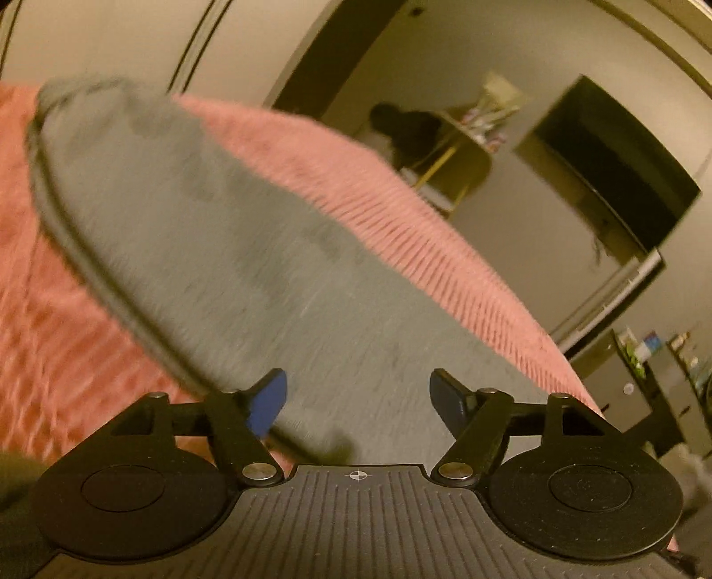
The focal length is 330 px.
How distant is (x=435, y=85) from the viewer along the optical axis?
1.90m

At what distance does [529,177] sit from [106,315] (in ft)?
6.71

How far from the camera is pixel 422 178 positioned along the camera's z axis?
1.65m

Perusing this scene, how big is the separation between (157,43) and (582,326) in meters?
2.23

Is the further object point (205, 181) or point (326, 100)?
point (326, 100)

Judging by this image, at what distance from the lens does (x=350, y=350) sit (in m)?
0.23

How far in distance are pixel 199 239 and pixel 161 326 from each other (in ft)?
0.27

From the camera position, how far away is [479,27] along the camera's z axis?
1623 millimetres

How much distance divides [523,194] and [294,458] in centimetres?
198.2

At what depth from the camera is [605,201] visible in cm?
137.6

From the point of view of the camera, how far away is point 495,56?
5.295ft

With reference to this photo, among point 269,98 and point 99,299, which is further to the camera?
point 269,98

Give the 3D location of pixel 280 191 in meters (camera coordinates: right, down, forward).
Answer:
(-0.077, -0.097, 0.310)

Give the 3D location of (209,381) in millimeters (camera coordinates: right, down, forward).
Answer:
(-85, 52, 170)

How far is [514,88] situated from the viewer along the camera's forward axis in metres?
1.44

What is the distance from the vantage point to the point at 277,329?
0.21m

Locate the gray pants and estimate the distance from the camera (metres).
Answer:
(248, 276), 0.230 metres

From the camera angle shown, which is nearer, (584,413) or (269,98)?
(584,413)
